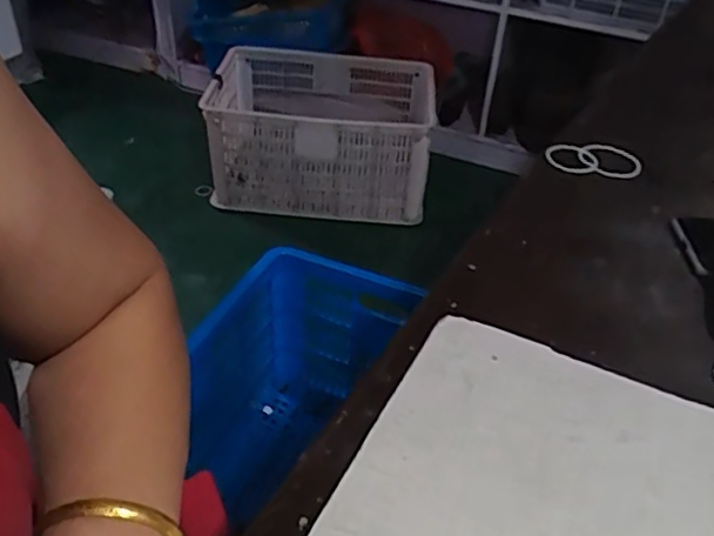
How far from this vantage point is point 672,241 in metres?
0.526

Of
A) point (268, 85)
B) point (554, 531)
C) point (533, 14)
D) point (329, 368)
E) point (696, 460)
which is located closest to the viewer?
point (554, 531)

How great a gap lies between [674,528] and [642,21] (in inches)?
54.24

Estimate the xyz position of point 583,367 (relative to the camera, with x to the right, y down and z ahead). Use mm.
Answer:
(142, 63, 418)

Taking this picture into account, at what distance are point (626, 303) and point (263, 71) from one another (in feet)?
5.002

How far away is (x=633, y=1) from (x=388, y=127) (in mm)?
588

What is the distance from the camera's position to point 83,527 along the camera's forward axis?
26.3cm

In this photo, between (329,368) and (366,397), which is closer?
(366,397)

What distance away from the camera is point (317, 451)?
0.374 m

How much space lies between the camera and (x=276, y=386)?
1.284 metres

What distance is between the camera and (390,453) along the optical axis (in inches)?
14.21

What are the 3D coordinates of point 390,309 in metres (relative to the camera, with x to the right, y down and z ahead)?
(0.057, 0.071, 1.136)

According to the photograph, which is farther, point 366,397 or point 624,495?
point 366,397

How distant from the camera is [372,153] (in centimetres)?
166.4

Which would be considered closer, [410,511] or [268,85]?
[410,511]

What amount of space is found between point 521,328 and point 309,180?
1.290 metres

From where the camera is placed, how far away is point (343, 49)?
1853mm

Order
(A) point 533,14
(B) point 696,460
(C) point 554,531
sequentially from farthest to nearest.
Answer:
(A) point 533,14 → (B) point 696,460 → (C) point 554,531

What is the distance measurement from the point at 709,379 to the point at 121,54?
7.157 ft

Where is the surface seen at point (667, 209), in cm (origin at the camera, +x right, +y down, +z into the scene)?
(25.7, -4.8, 54.9)

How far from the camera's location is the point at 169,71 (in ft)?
7.096

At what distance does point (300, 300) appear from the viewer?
119.2cm

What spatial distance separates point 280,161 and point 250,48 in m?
0.386
